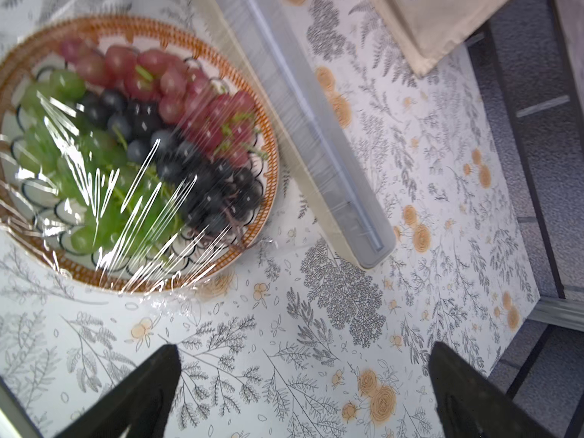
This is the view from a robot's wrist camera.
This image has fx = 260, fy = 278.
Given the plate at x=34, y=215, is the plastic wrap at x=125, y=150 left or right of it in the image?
right
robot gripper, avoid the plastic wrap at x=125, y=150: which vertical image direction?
down
